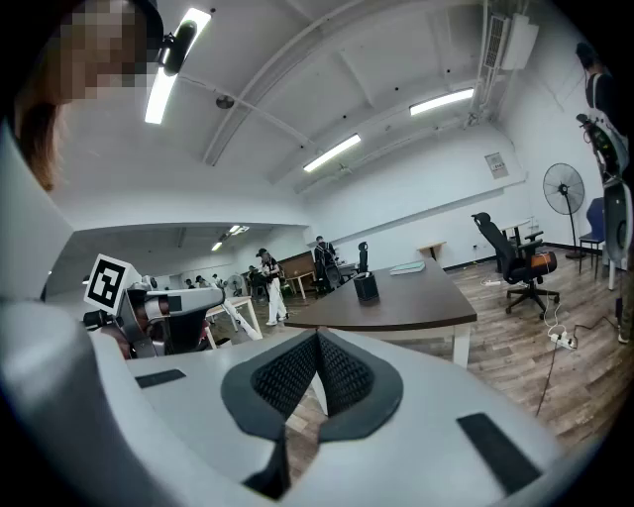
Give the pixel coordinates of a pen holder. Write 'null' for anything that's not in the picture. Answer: (367, 288)
